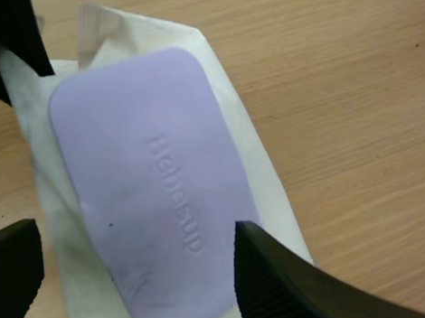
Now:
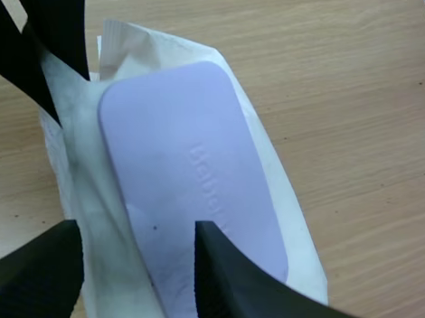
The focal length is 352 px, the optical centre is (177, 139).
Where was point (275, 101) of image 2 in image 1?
[258, 79]
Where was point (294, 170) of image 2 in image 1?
[281, 148]
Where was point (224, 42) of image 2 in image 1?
[201, 22]
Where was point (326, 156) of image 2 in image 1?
[316, 131]
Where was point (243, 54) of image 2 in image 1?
[222, 33]
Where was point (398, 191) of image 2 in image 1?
[395, 162]
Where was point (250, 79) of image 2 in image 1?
[231, 59]
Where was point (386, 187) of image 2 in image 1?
[382, 158]
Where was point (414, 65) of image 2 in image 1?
[409, 27]
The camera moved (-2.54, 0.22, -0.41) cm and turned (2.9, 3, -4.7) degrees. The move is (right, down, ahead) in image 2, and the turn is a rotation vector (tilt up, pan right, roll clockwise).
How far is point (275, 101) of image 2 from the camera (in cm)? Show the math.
Match in image 1: (258, 79)
Lens distortion: small
With the camera's turn undone = (258, 79) rotated by (-2.9, -3, 4.7) degrees = (242, 104)
Shift in x = 242 - 275 = -33 px
Pixels from centre = 242 - 177 = 65 px
Depth = (focal length * move right - pixels from centre * move ahead) / shift = (352 * (-2.54) - 65 * (-0.41)) / (-33) = (-894.08 - (-26.65)) / (-33) = -867.43 / (-33) = 26.3 cm
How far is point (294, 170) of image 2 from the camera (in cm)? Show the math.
Match in image 1: (281, 148)
Lens distortion: small
With the camera's turn undone = (281, 148) rotated by (-2.9, -3, 4.7) degrees = (260, 173)
Shift in x = 260 - 294 = -34 px
Pixels from centre = 260 - 177 = 83 px
Depth = (focal length * move right - pixels from centre * move ahead) / shift = (352 * (-2.54) - 83 * (-0.41)) / (-34) = (-894.08 - (-34.03)) / (-34) = -860.05 / (-34) = 25.3 cm
